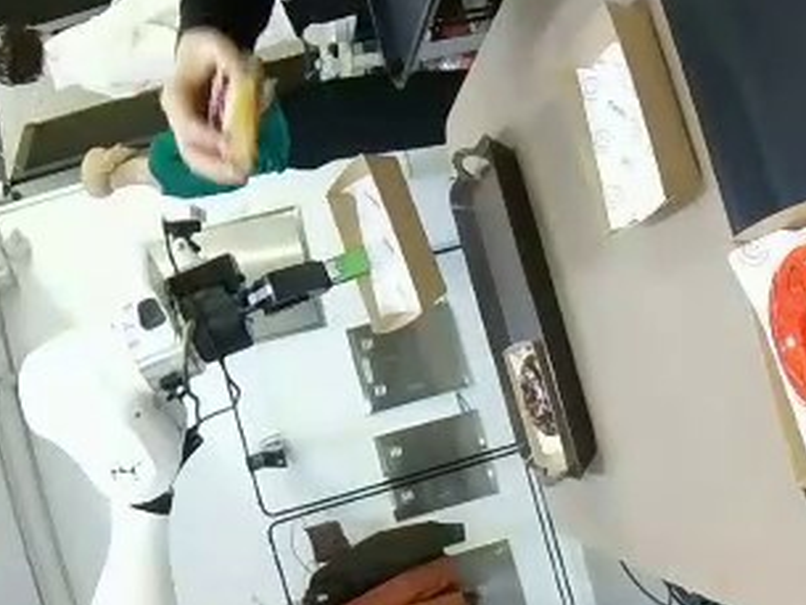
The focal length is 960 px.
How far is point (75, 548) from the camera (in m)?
4.21
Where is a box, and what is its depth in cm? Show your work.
Location: (373, 210)
Endpoints: (356, 159), (413, 321)
Apparent span = √((413 − 356)² + (321 − 159)²) = 172 px
Real span ≈ 15.2 cm
Depth = focal length × real span ÷ apparent span = 960 × 15.2 ÷ 172 = 84.8 cm
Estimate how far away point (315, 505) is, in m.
4.44
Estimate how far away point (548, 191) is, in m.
0.94
